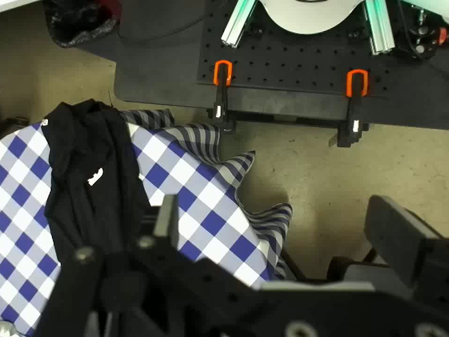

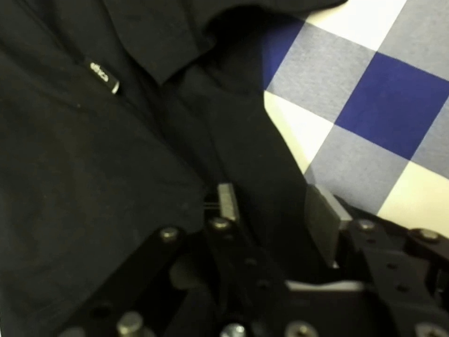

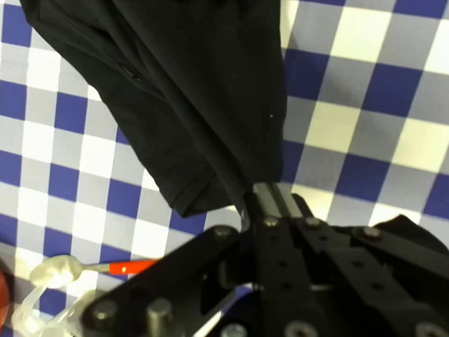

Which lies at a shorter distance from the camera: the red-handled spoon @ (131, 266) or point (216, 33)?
Point (216, 33)

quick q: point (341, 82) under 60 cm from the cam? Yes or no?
Yes

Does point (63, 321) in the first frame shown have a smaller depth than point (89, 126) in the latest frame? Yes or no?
Yes

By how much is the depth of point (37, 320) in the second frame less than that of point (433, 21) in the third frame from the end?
40.8 cm

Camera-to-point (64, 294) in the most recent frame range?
About 44.6 cm

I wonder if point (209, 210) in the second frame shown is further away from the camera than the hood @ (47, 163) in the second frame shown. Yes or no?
No

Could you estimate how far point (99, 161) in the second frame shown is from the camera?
About 18.9 cm

